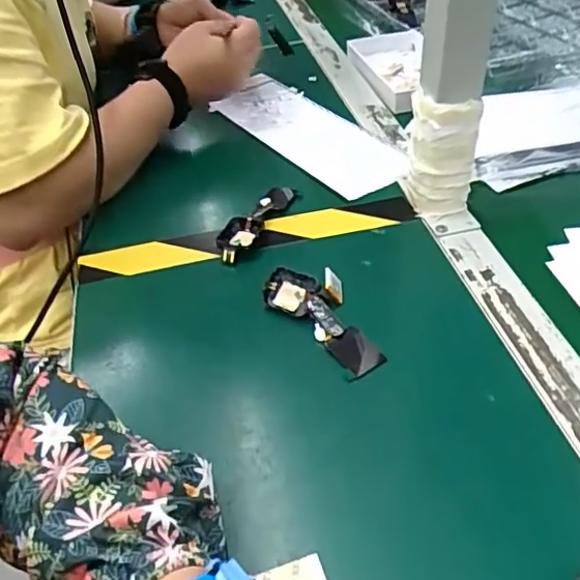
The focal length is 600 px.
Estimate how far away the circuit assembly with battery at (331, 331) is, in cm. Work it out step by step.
Opposite edges: (277, 267), (386, 362)
True size ≈ 10.5 cm
Apparent size = √((386 − 277)² + (362 − 267)²) = 145 px
Distance = focal length × true size ÷ apparent size = 600 × 10.5 ÷ 145 = 43.4 cm
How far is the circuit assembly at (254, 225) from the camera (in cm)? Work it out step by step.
Opposite edges: (293, 189), (221, 261)
True size ≈ 9.0 cm
Apparent size = √((293 − 221)² + (261 − 189)²) = 102 px
Distance = focal length × true size ÷ apparent size = 600 × 9.0 ÷ 102 = 52.9 cm
